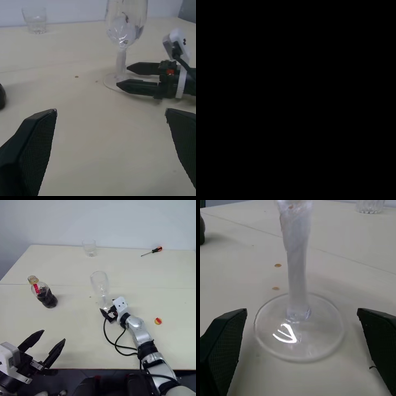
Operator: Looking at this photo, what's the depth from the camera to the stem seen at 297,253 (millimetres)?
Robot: Looks like 84mm.
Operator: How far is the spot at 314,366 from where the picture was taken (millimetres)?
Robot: Roughly 96mm from the viewpoint.
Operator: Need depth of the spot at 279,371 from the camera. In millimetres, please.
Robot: Maybe 92mm.
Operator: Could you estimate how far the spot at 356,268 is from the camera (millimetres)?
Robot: Approximately 193mm.
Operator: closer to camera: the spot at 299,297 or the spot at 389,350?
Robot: The spot at 389,350 is closest.
